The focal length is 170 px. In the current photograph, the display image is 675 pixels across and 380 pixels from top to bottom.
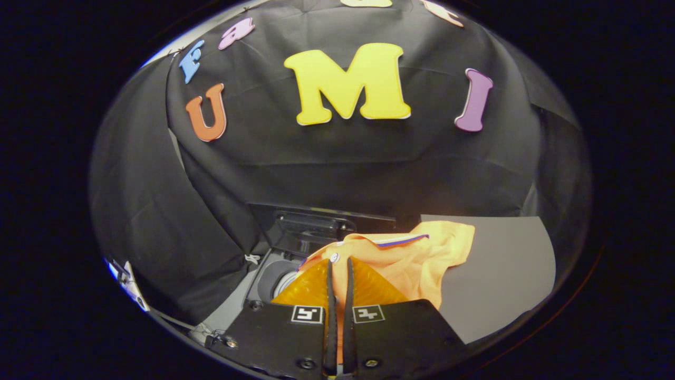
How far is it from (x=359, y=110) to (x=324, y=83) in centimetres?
15.2

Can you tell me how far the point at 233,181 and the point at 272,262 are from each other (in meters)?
0.57

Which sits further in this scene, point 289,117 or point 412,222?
point 412,222

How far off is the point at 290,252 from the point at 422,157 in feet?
1.91

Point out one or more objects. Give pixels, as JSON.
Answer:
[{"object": "orange shirt", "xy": [416, 258]}, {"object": "flat grey worktop", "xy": [501, 274]}]

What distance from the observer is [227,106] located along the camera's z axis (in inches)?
18.73

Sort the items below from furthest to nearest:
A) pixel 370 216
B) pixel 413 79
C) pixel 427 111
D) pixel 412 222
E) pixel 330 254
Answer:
pixel 412 222
pixel 427 111
pixel 413 79
pixel 370 216
pixel 330 254

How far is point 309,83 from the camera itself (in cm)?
41.1

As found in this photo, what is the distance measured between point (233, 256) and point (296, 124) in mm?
1170

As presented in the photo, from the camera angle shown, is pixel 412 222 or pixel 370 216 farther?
pixel 412 222

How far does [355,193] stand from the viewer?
2.337 ft

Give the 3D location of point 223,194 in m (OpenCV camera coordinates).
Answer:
(-0.724, 0.012, 0.852)

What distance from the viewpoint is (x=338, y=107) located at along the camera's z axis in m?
0.47

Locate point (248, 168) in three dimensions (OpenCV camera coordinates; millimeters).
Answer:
(-441, -133, 704)

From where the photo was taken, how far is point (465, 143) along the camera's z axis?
1.581 ft

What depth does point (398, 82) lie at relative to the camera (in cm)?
37.3

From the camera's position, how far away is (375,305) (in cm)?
6.4

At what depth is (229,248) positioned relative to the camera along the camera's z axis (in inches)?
38.36
